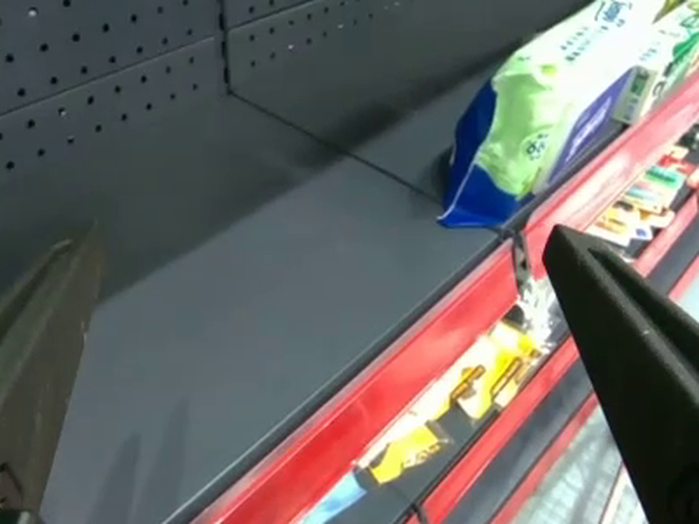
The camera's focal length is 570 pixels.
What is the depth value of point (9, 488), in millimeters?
79
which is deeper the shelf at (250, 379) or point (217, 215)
point (217, 215)
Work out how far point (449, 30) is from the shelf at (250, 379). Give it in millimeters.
507
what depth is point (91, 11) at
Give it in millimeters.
424
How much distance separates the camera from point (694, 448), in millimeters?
88
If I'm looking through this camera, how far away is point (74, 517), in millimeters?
248
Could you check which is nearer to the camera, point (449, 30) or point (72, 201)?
point (72, 201)
